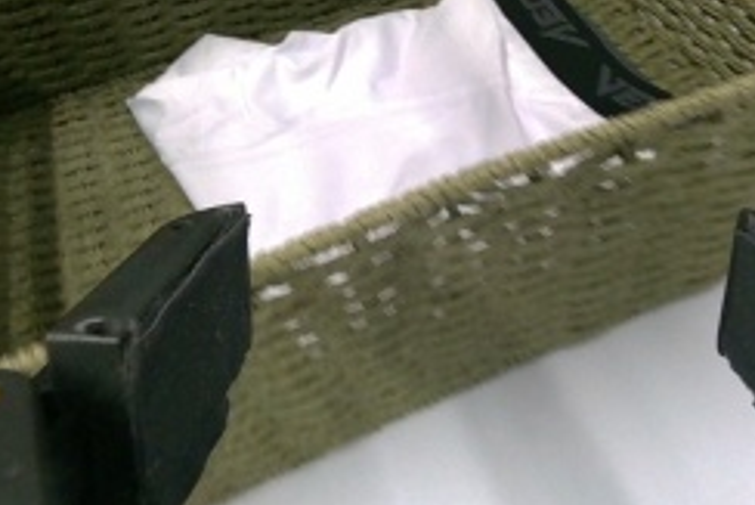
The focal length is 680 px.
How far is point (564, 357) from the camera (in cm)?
26.4
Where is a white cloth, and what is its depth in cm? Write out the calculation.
Position in the image: (304, 125)
Edge pixels: (170, 169), (516, 35)
Apparent size = √((516 − 170)² + (169 − 35)²) = 371 px
True size ≈ 19.4 cm
Depth = focal length × true size / apparent size = 680 × 19.4 / 371 = 35.6 cm
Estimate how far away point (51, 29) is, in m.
0.348
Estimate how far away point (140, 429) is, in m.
0.065
